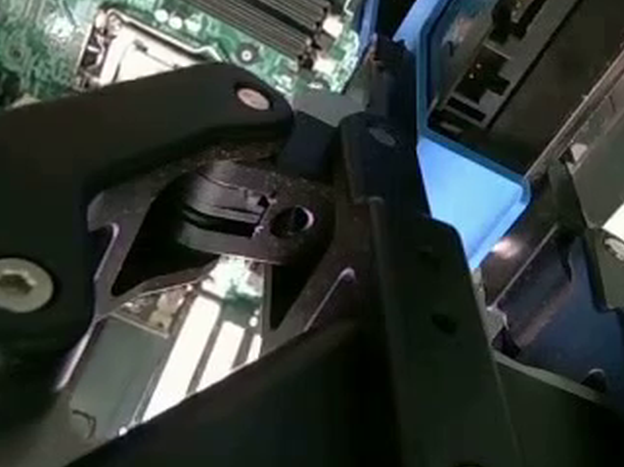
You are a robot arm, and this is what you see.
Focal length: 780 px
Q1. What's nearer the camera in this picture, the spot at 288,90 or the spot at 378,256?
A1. The spot at 378,256

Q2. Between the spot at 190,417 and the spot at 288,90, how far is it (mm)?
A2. Approximately 345mm

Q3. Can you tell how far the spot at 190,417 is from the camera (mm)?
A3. Approximately 70mm

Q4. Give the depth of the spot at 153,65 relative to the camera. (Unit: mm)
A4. Approximately 402mm

